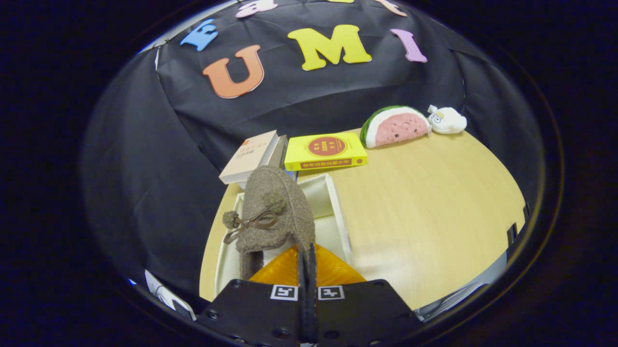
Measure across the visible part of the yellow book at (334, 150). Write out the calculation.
Actual span ≈ 26.5 cm
Edge pixels: (286, 154), (363, 148)
Apparent span = √((363 - 286)² + (154 - 148)²) = 77 px
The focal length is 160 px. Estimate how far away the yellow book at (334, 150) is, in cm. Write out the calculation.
Depth = focal length · actual span / apparent span = 160 · 26.5 / 77 = 55.1 cm
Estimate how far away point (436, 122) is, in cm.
46.7
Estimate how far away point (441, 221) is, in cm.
25.2
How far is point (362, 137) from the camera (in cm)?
54.7
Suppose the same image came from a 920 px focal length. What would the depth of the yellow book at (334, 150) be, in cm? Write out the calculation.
Depth = focal length · actual span / apparent span = 920 · 26.5 / 77 = 316.6 cm
